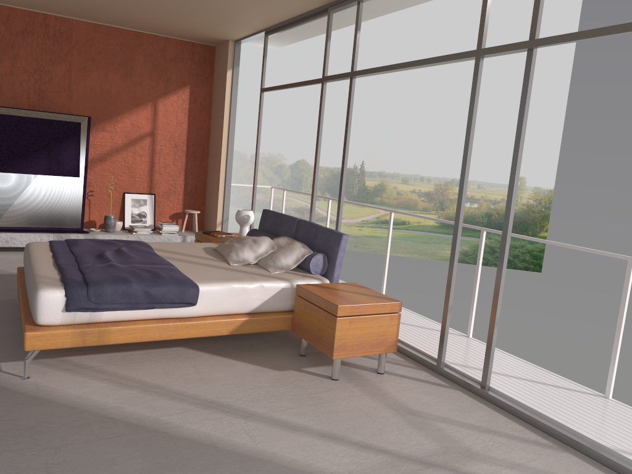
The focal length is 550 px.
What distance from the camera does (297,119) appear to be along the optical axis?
2489cm

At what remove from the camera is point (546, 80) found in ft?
75.1

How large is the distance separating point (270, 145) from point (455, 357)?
2172cm

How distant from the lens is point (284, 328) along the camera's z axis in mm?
4347

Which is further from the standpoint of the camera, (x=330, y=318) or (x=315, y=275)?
(x=315, y=275)

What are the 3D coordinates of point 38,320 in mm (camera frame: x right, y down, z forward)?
(-1785, 534, 3521)

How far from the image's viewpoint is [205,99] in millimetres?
8492

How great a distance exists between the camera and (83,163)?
7.39 m

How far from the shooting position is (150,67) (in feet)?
26.3

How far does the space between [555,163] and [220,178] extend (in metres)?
19.1

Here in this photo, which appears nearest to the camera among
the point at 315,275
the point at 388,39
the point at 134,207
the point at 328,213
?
the point at 315,275

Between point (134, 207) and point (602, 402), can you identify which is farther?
point (134, 207)

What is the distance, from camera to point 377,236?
81.6ft

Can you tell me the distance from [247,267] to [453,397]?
2.00 metres

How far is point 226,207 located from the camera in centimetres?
831

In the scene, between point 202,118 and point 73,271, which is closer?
point 73,271

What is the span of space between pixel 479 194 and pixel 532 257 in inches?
140

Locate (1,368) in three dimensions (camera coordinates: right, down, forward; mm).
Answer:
(-2065, 861, 3594)

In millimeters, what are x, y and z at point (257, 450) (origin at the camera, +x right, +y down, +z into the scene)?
(-310, 1122, 2879)

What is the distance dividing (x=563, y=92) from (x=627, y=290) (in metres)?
21.7

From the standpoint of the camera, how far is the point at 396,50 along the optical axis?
23.8 metres

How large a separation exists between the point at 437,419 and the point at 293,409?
0.90 m

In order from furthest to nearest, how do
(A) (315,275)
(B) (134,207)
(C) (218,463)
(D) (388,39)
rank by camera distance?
(D) (388,39), (B) (134,207), (A) (315,275), (C) (218,463)
